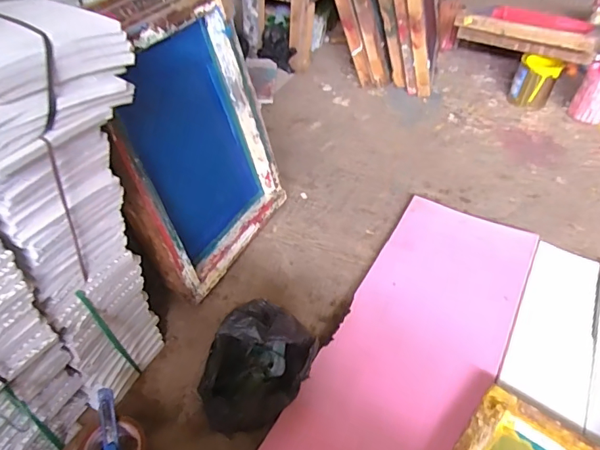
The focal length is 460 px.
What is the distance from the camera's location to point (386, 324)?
84.2 cm

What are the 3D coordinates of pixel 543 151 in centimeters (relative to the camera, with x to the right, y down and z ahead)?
(61.5, -18.6, 125.0)

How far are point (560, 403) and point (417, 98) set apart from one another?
0.911 m

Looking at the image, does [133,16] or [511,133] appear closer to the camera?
[133,16]

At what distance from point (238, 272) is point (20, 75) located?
0.571m

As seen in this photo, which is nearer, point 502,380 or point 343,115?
point 502,380

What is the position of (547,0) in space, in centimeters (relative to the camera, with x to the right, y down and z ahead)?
(95.1, -87.3, 192.9)

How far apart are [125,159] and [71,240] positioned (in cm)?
17.8

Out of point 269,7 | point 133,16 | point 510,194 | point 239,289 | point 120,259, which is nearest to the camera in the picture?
point 120,259

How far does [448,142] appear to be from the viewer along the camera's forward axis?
4.088 ft

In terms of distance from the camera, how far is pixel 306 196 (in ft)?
3.606

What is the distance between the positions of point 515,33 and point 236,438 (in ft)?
4.075

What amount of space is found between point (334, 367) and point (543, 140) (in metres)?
0.893

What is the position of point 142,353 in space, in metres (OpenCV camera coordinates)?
(-0.271, 0.219, 0.759)

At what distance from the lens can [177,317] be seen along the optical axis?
84.0cm

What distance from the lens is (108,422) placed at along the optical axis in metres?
0.643

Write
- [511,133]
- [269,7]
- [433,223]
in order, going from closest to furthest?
1. [433,223]
2. [511,133]
3. [269,7]

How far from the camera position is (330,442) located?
0.682m

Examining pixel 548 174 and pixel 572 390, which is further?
pixel 548 174

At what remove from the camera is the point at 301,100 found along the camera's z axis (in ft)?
4.515

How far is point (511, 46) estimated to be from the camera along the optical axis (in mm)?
1351

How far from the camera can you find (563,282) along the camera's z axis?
92.9 cm

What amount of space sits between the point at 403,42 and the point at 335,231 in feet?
2.060
